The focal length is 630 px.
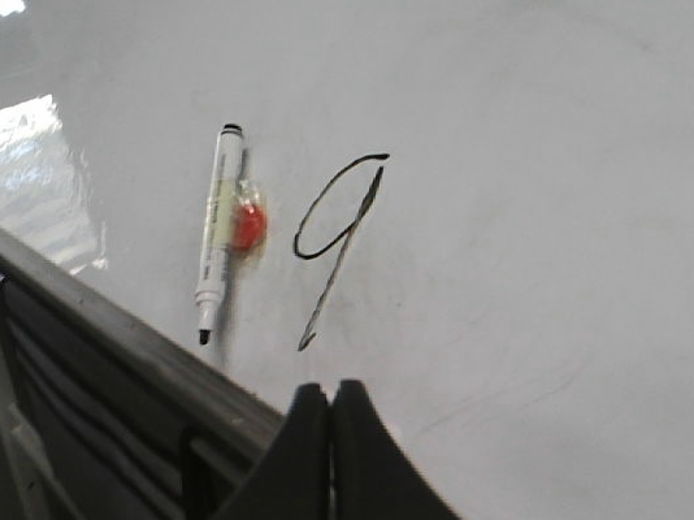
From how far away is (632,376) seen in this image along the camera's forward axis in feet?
0.759

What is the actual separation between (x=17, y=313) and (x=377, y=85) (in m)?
0.423

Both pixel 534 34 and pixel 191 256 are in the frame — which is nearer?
pixel 534 34

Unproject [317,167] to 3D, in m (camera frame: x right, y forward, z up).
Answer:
(-0.016, 0.357, 0.052)

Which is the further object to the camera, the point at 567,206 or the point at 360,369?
the point at 360,369

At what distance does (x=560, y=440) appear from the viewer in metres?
0.237

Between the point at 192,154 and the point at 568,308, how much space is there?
10.93 inches

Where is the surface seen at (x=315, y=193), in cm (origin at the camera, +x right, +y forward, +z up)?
(-1.8, 35.1, 3.7)

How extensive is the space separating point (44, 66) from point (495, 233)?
0.549 m

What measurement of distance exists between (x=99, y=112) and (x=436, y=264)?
0.372 m

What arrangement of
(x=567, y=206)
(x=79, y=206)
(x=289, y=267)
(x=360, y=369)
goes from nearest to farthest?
(x=567, y=206)
(x=360, y=369)
(x=289, y=267)
(x=79, y=206)

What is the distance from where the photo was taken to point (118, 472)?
548 mm

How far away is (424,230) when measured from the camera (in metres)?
0.302

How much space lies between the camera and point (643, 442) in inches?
8.73

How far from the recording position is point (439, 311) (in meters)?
0.283

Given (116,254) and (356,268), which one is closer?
(356,268)

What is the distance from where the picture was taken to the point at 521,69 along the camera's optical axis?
0.998 ft

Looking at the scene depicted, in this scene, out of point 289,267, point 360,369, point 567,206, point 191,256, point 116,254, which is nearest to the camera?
point 567,206

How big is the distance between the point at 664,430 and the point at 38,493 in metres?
1.183

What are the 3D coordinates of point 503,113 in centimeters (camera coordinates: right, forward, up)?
(7.3, 30.1, 6.8)

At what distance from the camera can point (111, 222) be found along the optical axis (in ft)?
1.506

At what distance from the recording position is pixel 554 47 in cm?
29.8

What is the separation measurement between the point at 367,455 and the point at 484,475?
0.178 metres
